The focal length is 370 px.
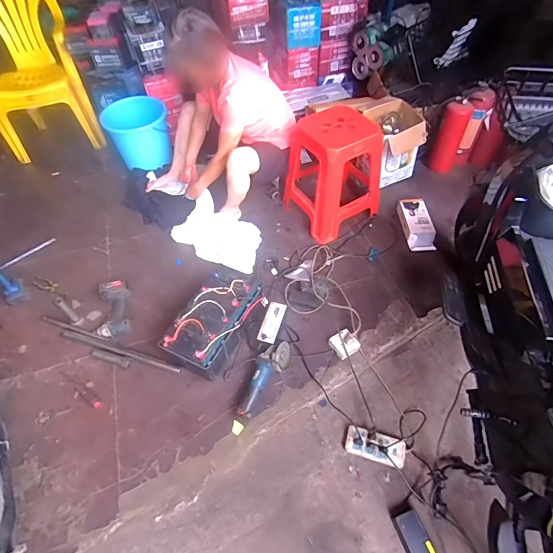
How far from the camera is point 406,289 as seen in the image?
1.579 meters

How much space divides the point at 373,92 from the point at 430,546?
2118mm

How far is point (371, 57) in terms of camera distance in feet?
6.861

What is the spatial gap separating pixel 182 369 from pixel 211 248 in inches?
24.03

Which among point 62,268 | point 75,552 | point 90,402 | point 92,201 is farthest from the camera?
point 92,201

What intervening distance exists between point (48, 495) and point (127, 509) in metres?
0.270

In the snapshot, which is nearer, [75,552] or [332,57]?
[75,552]

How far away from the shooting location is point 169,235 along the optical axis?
179.9cm

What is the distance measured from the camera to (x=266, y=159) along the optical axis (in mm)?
1737

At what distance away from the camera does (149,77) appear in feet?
6.571

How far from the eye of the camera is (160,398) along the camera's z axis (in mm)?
1340

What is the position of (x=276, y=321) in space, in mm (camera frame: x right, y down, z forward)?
(-1, 175, 1450)

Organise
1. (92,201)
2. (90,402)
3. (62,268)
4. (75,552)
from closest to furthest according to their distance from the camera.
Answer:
(75,552) → (90,402) → (62,268) → (92,201)

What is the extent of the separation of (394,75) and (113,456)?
220.9 cm

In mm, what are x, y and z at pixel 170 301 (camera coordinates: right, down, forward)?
(-456, 107, 1596)

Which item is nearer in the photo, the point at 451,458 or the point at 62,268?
the point at 451,458

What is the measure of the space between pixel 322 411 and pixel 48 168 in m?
2.089

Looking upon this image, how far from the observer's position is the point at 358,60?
2.155 m

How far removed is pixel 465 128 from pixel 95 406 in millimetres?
2006

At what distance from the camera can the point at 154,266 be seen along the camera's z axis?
66.77 inches

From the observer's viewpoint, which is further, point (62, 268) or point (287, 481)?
point (62, 268)

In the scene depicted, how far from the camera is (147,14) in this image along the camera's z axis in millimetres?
1883

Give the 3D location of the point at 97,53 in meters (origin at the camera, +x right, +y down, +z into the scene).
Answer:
(-1.012, -1.260, 2.088)
